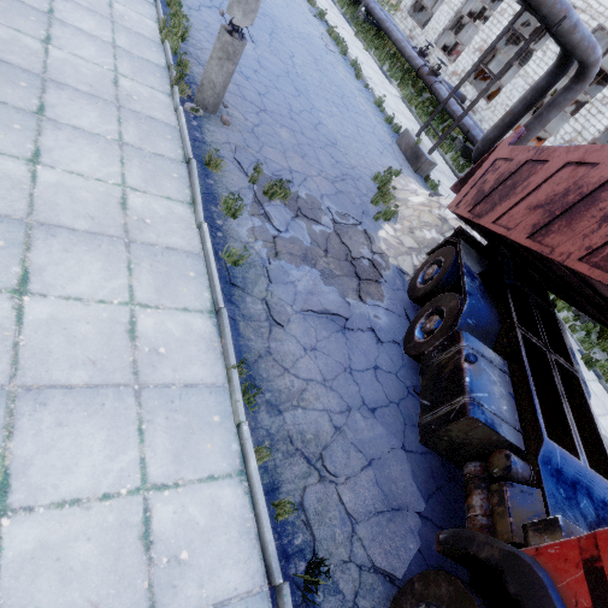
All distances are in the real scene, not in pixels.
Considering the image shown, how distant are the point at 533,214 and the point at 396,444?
12.0ft

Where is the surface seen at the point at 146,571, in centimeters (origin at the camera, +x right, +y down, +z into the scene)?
(-124, 211, 291)

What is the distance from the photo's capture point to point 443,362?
4.95 m

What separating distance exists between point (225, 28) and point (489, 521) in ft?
27.2

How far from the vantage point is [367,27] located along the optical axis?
25652 millimetres

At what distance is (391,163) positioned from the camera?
41.4 ft

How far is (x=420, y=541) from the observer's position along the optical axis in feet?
14.9

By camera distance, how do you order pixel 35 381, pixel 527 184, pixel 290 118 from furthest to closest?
1. pixel 290 118
2. pixel 527 184
3. pixel 35 381

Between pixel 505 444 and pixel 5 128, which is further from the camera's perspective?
pixel 5 128

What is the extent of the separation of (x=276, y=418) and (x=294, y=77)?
11.3 m

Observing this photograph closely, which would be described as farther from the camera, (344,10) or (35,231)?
(344,10)

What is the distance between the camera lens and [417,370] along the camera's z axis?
661cm

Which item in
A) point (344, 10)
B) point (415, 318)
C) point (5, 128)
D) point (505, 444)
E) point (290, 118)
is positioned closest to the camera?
point (505, 444)

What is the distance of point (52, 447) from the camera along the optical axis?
3102 mm

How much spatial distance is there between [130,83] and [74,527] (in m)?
7.07

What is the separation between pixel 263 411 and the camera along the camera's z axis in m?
4.42

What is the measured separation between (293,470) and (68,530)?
7.07ft

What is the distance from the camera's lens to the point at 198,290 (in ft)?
16.3

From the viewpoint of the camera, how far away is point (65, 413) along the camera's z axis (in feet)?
10.8

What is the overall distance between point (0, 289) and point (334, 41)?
19047mm

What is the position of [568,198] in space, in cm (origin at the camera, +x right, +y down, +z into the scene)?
(330, -130, 491)

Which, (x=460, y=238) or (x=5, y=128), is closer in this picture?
(x=5, y=128)

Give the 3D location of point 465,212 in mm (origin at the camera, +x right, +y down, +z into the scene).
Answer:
(3023, -1688, 7352)
